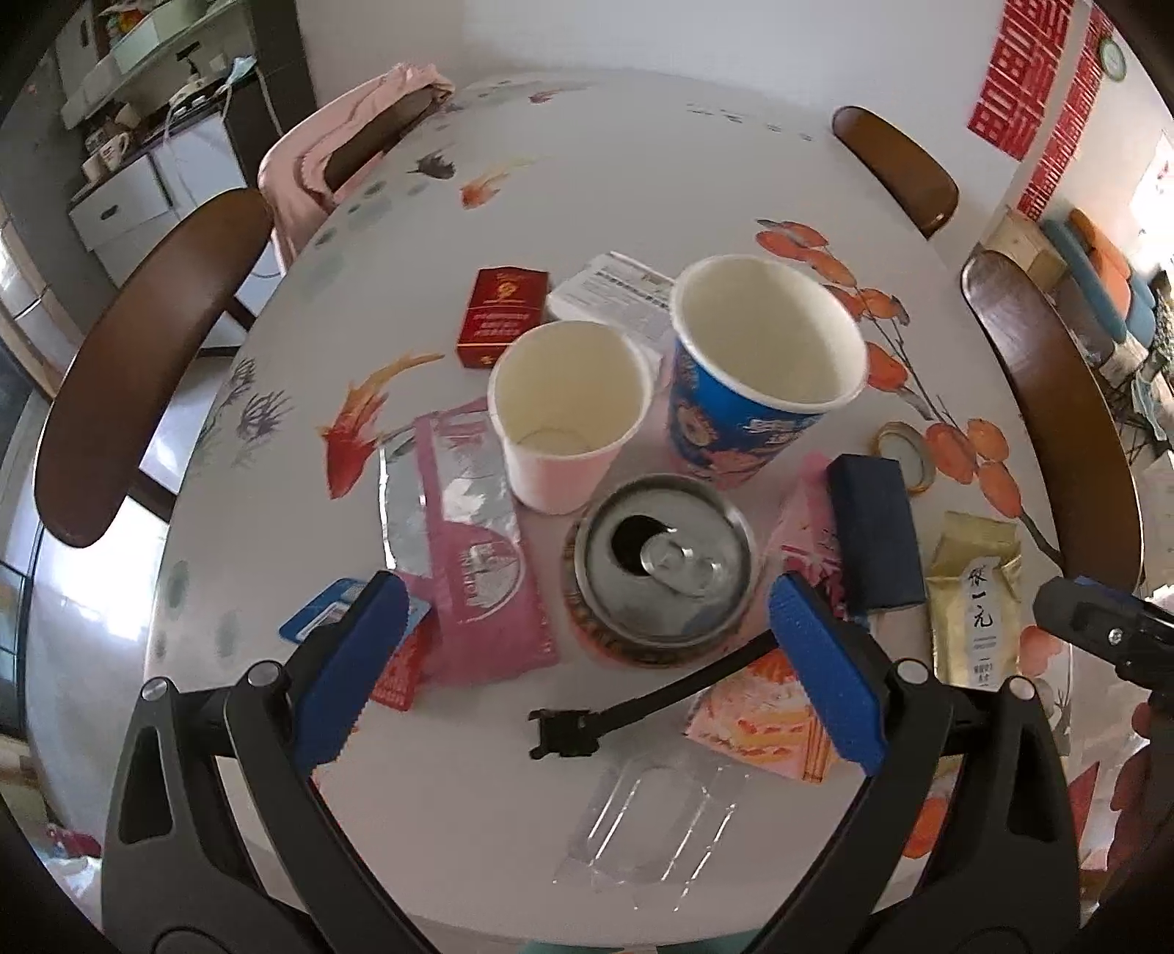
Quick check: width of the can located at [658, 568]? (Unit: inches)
2.3 in.

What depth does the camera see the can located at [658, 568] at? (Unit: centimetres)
12.7 cm.

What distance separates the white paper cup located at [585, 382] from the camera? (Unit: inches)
8.5 in.

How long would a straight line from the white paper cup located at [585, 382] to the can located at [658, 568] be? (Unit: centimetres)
11.5 cm.

